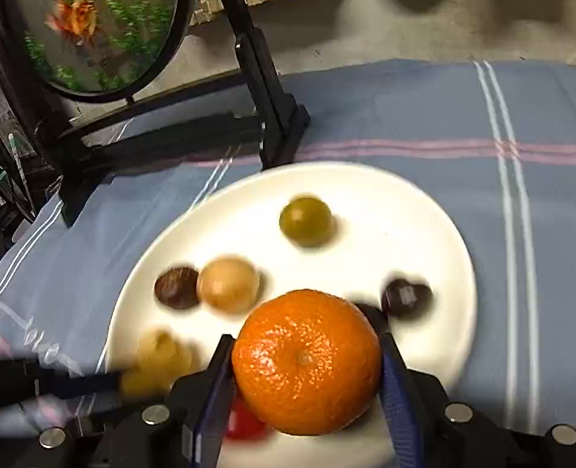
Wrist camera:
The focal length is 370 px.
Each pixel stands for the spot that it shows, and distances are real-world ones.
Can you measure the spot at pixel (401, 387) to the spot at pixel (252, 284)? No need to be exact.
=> 18 centimeters.
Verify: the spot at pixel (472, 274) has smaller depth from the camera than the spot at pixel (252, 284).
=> Yes.
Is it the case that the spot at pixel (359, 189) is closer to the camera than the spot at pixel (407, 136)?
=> Yes.
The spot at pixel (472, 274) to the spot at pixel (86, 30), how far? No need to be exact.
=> 44 centimeters.
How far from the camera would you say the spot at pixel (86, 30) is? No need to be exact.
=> 33 centimeters.
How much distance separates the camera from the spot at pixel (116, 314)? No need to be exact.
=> 26 centimeters.
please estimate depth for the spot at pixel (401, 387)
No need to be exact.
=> 9 centimeters.
